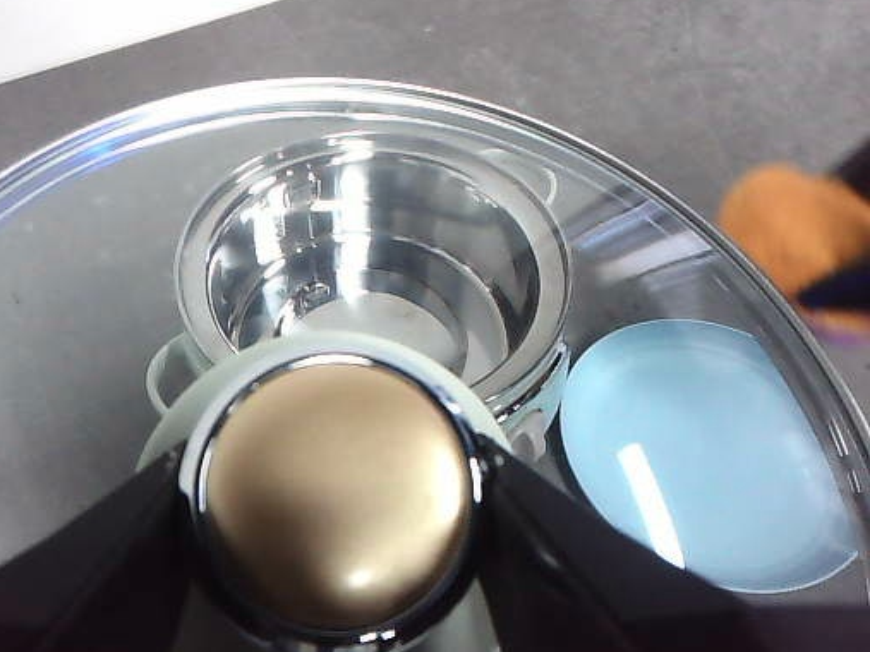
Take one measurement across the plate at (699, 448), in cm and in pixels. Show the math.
Actual size ≈ 19.2 cm
Edges: (628, 328), (766, 592)
Size in pixels = √((766 − 628)² + (592 − 328)²) = 298 px
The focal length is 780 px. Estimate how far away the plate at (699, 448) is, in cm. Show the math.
Distance = focal length × actual size ÷ size in pixels = 780 × 19.2 ÷ 298 = 50.3 cm
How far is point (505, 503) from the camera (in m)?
0.105
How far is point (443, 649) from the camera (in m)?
0.117
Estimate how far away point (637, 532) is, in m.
0.492
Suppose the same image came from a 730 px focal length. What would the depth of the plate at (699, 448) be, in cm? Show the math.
Distance = focal length × actual size ÷ size in pixels = 730 × 19.2 ÷ 298 = 47.0 cm
